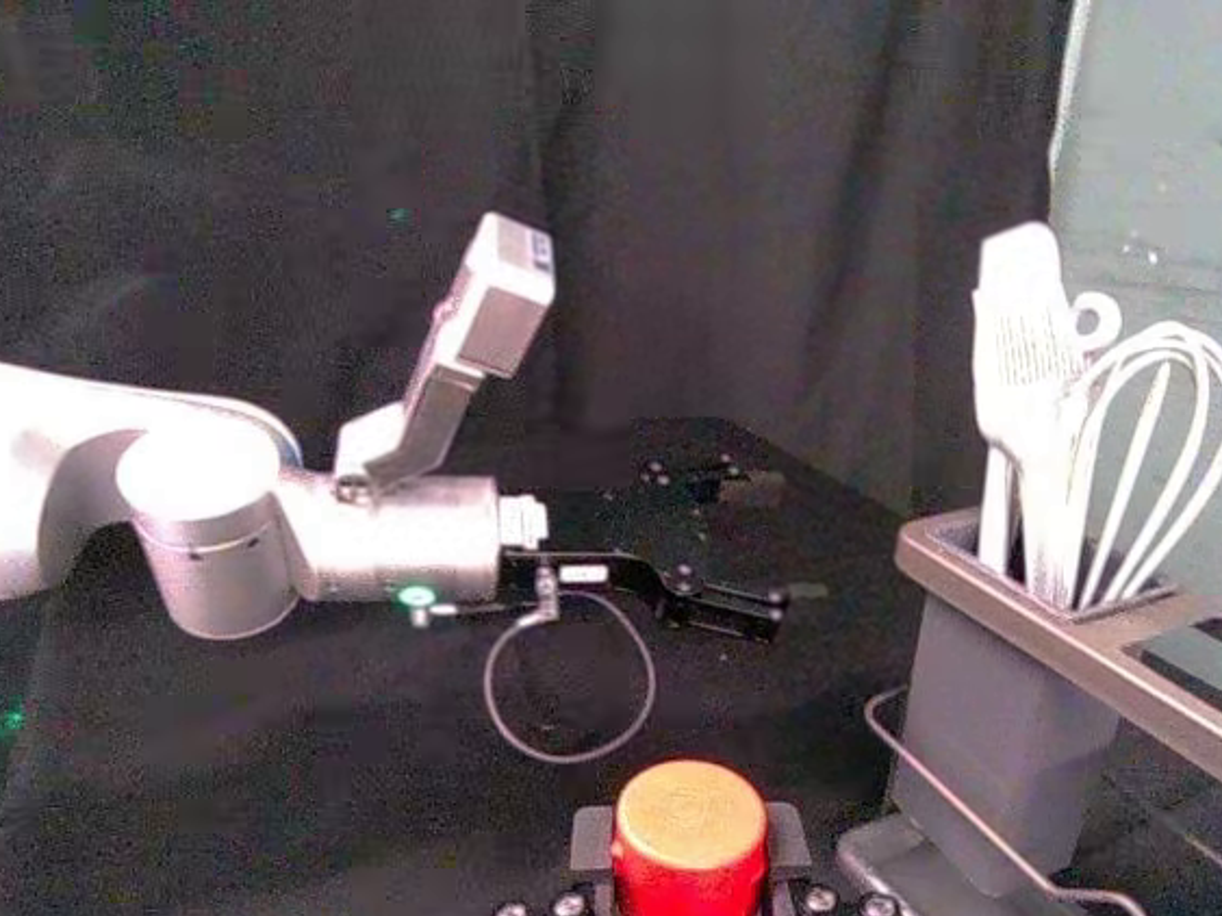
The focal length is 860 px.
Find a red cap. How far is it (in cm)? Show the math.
Pixel: (691, 854)
Endpoints: (613, 857), (769, 857)
Span in pixels = 769 − 613 = 156 px
True span ≈ 2.5 cm
Depth = focal length × true span / span in pixels = 860 × 2.5 / 156 = 13.8 cm
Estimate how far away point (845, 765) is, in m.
0.424
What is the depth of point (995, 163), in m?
0.809
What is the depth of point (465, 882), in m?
0.352
